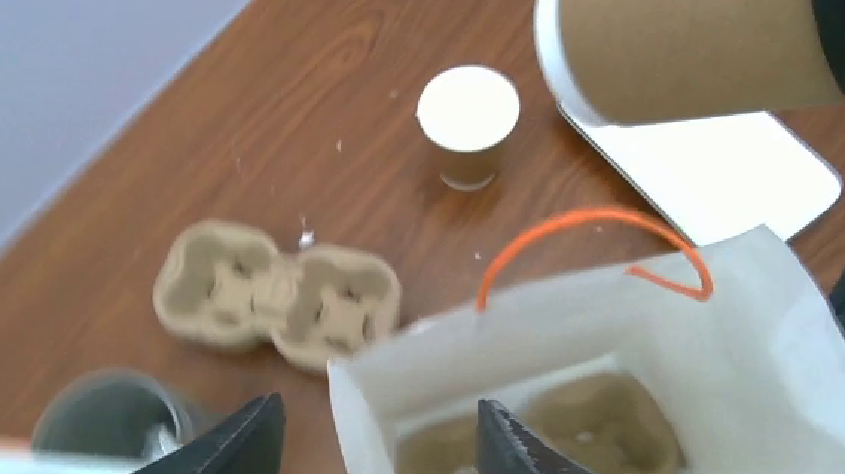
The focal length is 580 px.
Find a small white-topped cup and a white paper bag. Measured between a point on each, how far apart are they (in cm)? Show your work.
Small white-topped cup: at (467, 109), depth ≈ 51.2 cm
White paper bag: at (749, 366), depth ≈ 30.3 cm
Difference in the image plane ≈ 24.4 cm
Depth difference = 51.2 − 30.3 = 20.9 cm
Distance = √(difference in the image plane² + depth difference²) = √(24.4² + 20.9²) = 32.1 cm
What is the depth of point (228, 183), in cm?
61.5
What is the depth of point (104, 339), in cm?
56.9
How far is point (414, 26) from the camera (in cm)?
66.4
